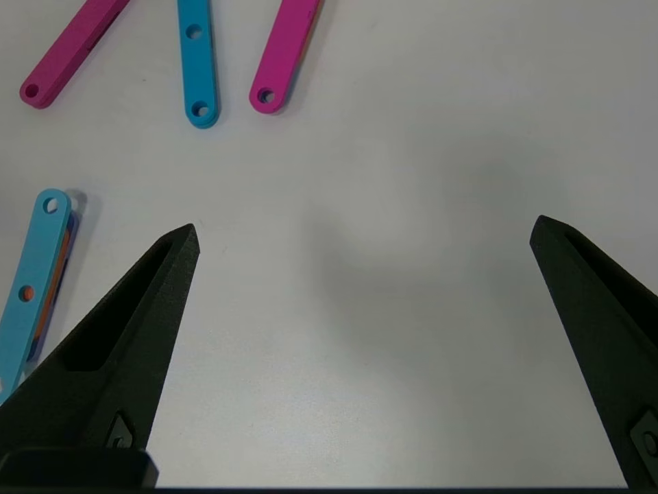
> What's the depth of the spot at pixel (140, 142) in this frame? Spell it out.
twenty-six centimetres
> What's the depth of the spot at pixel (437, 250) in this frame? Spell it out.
twenty-three centimetres
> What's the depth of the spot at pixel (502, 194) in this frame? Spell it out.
twenty-three centimetres
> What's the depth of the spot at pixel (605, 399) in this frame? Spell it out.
nine centimetres
